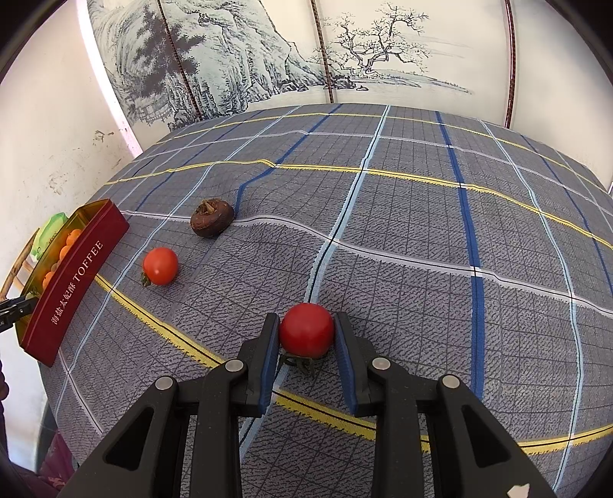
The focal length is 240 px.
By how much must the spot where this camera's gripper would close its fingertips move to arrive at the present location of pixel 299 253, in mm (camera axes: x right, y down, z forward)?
(-5, -41, 25)

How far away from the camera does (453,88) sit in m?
0.37

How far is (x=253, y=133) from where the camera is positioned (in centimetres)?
38.2

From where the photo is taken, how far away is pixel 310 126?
0.35m

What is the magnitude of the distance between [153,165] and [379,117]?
0.48m

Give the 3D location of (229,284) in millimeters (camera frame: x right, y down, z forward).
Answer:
(-52, 16, 154)

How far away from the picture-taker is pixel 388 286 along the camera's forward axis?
138mm

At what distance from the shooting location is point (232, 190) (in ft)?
0.74

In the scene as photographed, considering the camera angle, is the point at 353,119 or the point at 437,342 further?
the point at 353,119

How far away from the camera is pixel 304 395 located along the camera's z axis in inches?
4.20

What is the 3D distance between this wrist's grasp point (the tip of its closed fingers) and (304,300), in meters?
0.02

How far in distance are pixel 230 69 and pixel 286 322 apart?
79.1cm

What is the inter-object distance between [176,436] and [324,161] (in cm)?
27.3

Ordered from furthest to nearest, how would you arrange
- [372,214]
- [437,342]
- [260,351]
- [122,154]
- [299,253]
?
1. [122,154]
2. [372,214]
3. [299,253]
4. [437,342]
5. [260,351]

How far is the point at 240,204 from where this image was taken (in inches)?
8.35

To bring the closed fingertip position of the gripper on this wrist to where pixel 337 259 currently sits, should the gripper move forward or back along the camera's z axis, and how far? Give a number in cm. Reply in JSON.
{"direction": "forward", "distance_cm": 2.0}

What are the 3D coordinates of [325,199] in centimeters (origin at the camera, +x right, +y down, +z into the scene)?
(1.9, -5.5, 20.8)

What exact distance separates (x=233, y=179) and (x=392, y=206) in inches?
6.65

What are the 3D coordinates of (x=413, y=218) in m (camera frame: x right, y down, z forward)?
(0.087, -0.034, 0.173)

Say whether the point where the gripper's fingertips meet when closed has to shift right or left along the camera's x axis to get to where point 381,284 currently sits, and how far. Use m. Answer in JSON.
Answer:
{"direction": "right", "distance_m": 0.046}

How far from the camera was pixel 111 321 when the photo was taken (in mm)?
158

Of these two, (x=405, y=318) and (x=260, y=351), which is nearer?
(x=260, y=351)

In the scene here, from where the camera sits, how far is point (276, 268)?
0.509 feet

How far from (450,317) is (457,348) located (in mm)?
19

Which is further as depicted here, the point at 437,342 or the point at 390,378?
the point at 437,342

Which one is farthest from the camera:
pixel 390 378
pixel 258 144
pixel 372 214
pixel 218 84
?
pixel 218 84

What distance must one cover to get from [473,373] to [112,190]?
687 mm
